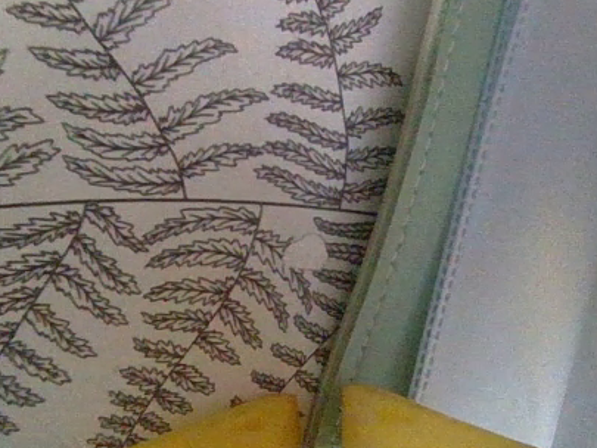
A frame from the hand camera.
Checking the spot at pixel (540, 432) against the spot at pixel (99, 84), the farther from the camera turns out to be the spot at pixel (540, 432).
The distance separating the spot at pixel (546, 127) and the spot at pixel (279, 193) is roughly 0.048 m.
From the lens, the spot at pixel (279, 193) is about 0.086 m away.
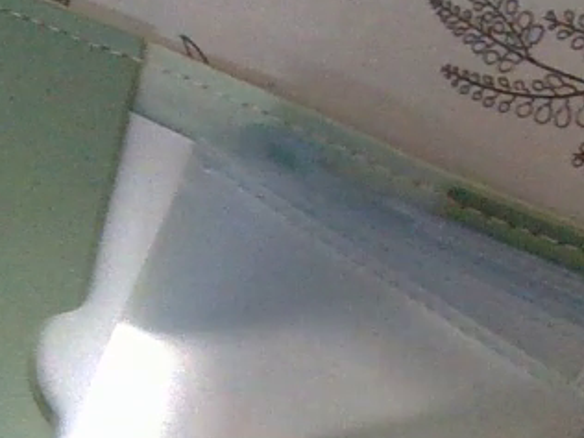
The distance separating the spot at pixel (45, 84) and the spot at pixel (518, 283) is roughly 0.069 m.
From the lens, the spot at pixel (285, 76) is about 0.092 m away.
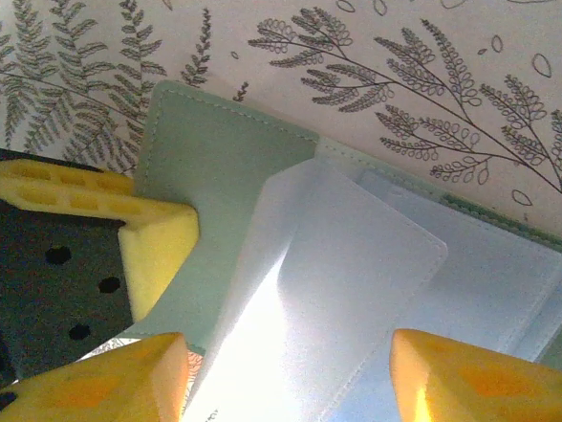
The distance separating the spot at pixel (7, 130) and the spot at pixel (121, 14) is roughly 0.083 m.
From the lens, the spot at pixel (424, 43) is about 0.108 m away.
